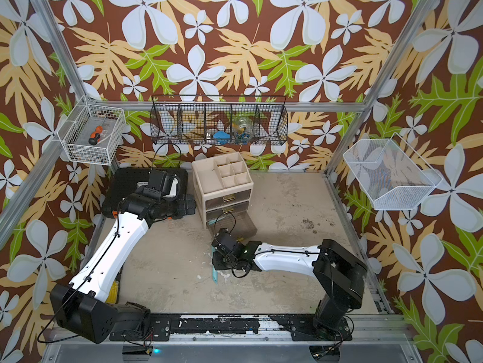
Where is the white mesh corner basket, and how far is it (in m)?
(393, 175), 0.824 m
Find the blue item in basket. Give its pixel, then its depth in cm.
(221, 136), 96.9 cm
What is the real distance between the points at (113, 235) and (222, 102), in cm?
72.2
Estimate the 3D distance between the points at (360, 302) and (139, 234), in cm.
49.0
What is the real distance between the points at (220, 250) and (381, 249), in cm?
68.5
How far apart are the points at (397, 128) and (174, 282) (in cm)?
101.7
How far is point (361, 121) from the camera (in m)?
0.997
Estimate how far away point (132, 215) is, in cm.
50.1
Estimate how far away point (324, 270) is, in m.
0.461
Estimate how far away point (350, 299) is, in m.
0.457
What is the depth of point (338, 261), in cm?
52.2
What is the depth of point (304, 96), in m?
0.934
